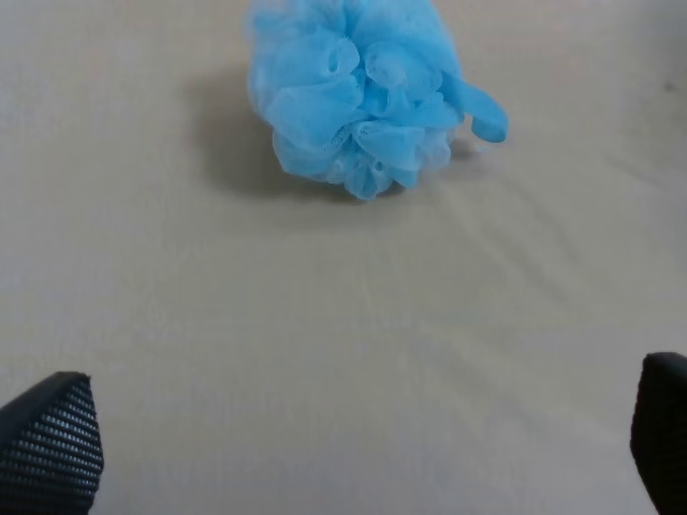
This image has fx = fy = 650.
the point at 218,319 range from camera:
394 mm
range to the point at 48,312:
395 mm
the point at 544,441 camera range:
357 mm
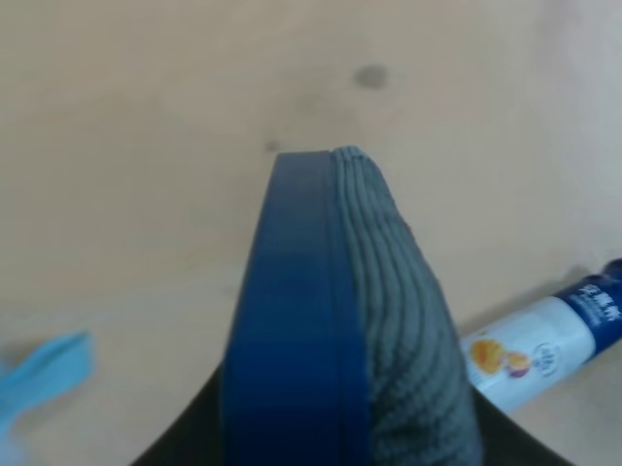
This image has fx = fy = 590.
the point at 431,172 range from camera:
412 mm
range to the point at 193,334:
335 mm
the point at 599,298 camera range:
376 mm
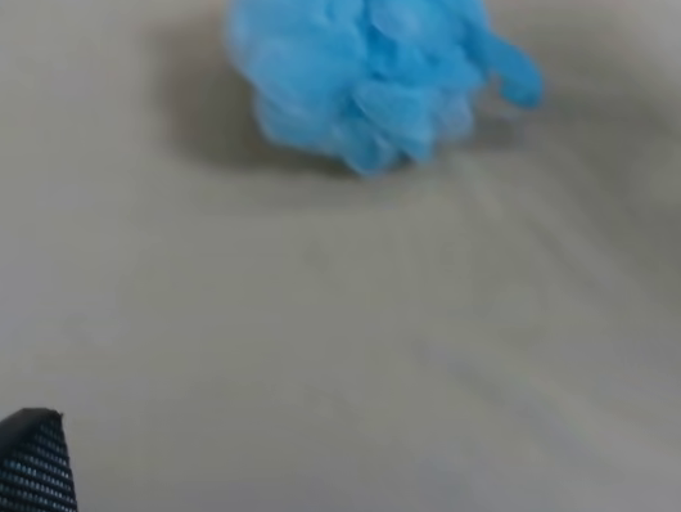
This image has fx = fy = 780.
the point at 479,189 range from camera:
434 mm
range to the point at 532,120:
461 mm
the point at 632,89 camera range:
474 mm
